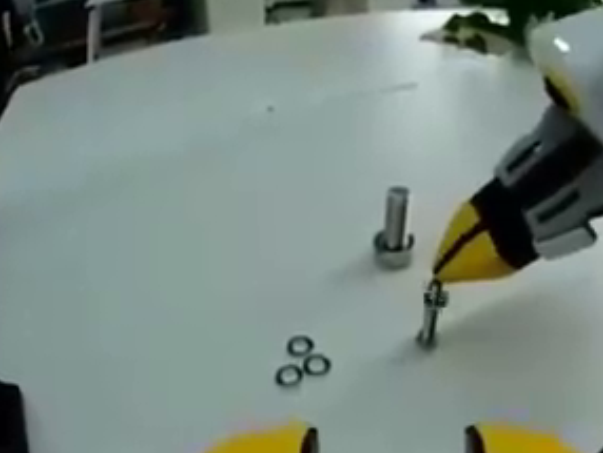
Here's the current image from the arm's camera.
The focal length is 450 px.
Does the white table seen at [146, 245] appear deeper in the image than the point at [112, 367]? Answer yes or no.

Yes

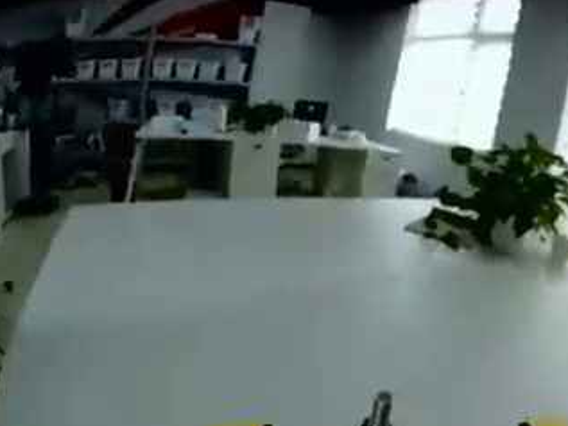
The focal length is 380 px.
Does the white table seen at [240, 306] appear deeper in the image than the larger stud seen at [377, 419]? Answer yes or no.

Yes

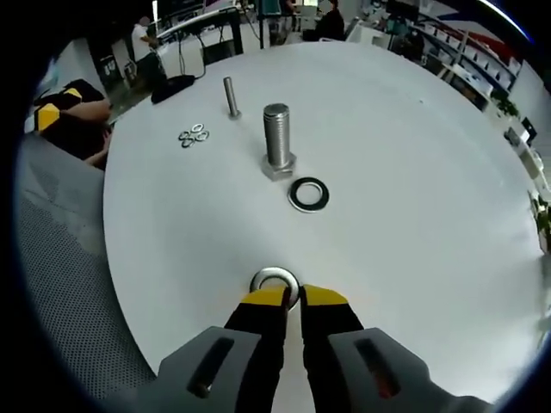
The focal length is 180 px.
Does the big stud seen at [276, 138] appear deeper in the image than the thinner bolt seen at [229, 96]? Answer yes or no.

No

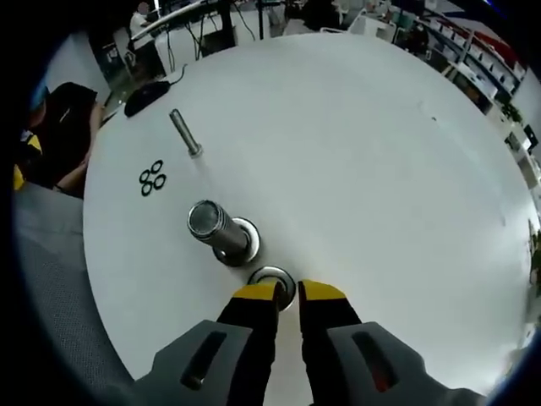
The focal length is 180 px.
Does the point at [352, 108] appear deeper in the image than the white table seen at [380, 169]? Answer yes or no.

Yes

